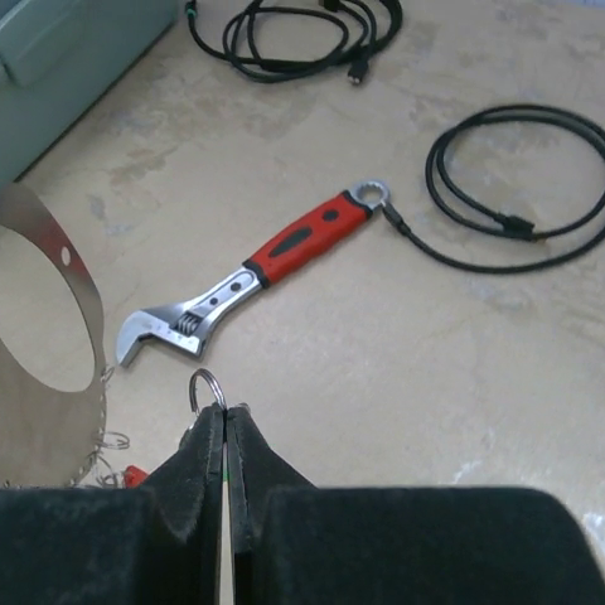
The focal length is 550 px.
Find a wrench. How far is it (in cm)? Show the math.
Pixel: (180, 324)
Edge pixels: (119, 363), (370, 217)
Apparent size = sqrt((370 - 119)^2 + (363 - 217)^2) = 290 px
True size ≈ 23.0 cm
Distance from the camera = focal length * true size / apparent size = 550 * 23.0 / 290 = 43.6 cm
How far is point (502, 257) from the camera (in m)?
0.406
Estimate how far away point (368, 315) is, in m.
0.403
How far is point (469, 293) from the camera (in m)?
0.397
